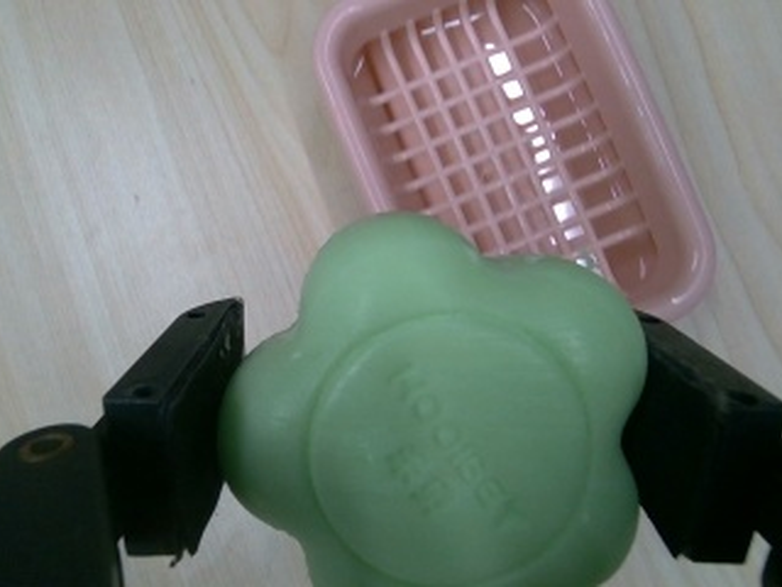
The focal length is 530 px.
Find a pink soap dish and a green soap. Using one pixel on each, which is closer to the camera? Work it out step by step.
Pink soap dish: pixel (499, 123), depth ≈ 16.5 cm
Green soap: pixel (423, 414), depth ≈ 6.7 cm
Comparison: 6.7 < 16.5
Closer: green soap
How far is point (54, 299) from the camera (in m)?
0.187
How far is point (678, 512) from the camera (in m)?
0.070
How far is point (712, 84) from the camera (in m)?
0.178
